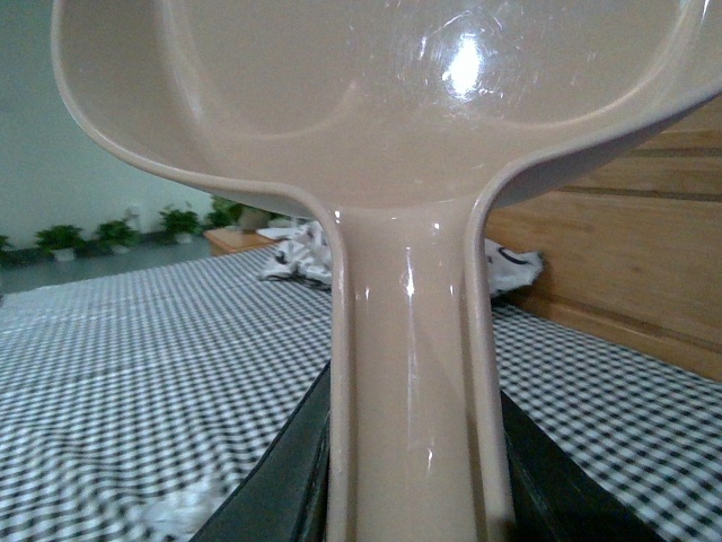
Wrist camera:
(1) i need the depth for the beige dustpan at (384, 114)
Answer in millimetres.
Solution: 163 millimetres.
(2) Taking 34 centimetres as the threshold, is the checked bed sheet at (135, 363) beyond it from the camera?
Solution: yes
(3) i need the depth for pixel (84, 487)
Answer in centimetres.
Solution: Estimated at 47.7 centimetres.
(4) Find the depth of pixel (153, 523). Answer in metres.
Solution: About 0.424 metres from the camera.
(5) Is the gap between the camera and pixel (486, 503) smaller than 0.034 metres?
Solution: no
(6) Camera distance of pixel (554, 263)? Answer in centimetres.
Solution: The camera is 83.5 centimetres from pixel (554, 263).
